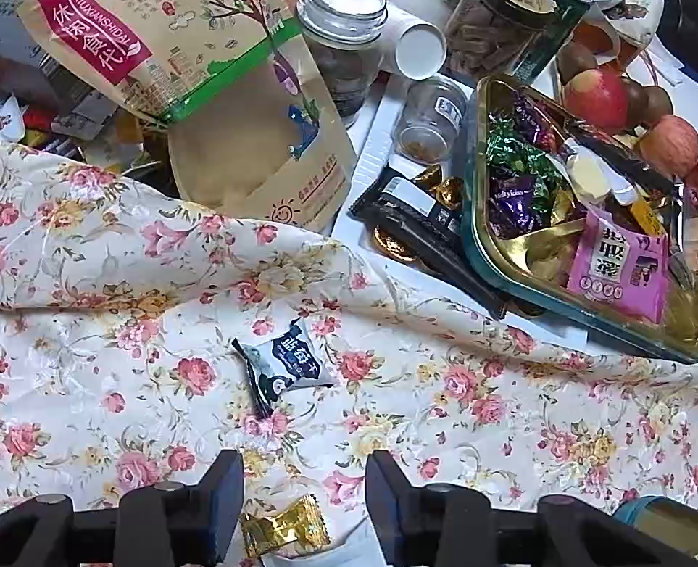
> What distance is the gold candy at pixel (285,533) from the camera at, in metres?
approx. 0.313 m
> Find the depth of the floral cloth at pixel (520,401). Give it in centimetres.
approx. 40.6 cm
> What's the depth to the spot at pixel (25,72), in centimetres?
approx. 30.1 cm
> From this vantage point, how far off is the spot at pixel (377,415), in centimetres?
approx. 36.7 cm
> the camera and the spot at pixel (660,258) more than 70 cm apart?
no
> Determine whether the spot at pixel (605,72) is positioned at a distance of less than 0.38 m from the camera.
no
